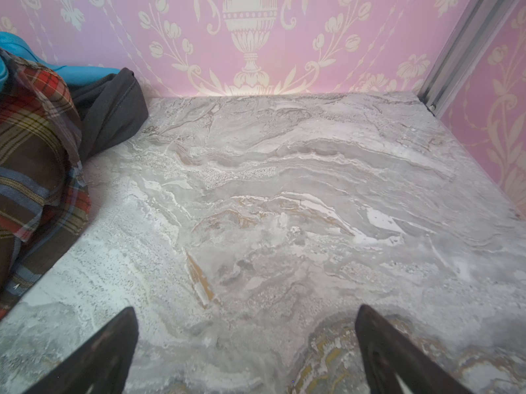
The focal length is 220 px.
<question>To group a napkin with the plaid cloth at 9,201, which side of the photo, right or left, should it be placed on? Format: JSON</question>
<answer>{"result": "left"}</answer>
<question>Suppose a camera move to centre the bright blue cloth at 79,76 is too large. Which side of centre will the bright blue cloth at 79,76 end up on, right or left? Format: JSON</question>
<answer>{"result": "right"}</answer>
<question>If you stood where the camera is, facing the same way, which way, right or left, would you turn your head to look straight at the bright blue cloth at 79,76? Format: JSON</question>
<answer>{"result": "left"}</answer>
